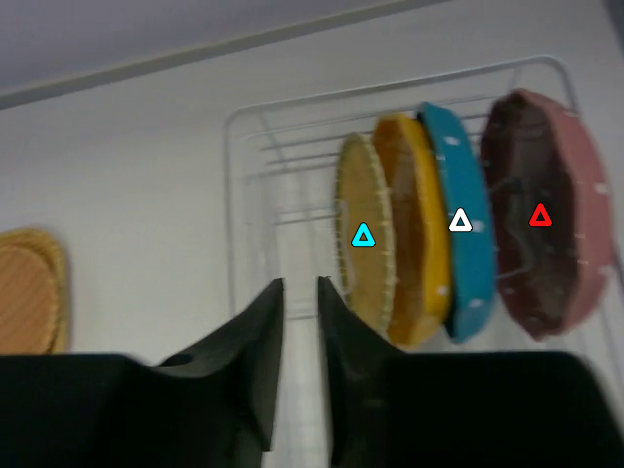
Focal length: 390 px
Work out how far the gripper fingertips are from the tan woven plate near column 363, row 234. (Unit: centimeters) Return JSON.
{"result_cm": 18.6}

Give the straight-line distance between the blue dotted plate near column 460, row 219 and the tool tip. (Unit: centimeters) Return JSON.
{"result_cm": 12.1}

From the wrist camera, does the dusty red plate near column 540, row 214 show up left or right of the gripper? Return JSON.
{"result": "right"}

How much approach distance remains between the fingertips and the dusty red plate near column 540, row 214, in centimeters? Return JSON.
{"result_cm": 11.9}

